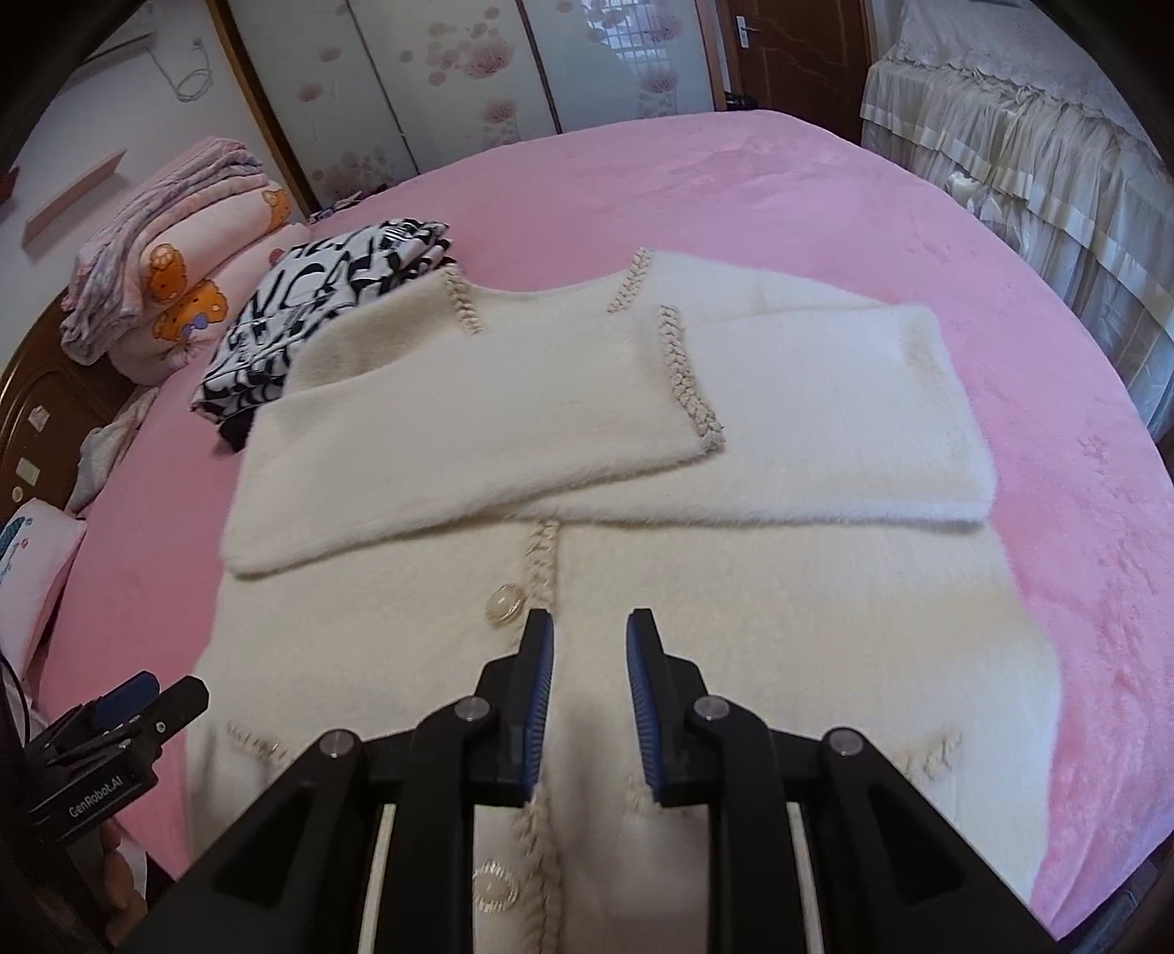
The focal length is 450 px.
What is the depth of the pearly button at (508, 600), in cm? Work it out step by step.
True span ≈ 2.4 cm
Edge pixels: (488, 622), (522, 587)
Span in the image = √((522 − 488)² + (622 − 587)²) = 49 px
Distance = focal length × true span ÷ span in the image = 450 × 2.4 ÷ 49 = 22.0 cm
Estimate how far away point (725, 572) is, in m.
0.202
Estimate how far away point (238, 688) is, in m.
0.211
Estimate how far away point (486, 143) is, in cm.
150.9
